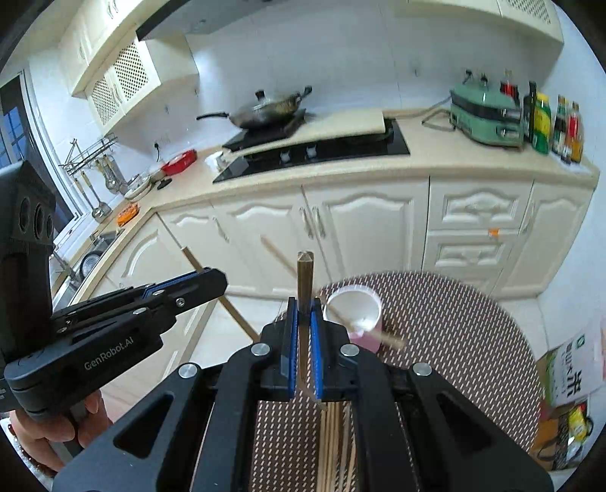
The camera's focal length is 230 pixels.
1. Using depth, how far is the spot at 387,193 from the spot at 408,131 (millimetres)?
342 millimetres.
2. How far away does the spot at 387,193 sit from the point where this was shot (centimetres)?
66 centimetres.
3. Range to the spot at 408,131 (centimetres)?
76 centimetres.
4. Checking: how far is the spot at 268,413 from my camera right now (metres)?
0.31 metres.
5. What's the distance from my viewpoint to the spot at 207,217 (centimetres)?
94 centimetres.
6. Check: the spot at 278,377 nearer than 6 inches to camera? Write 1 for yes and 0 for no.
1
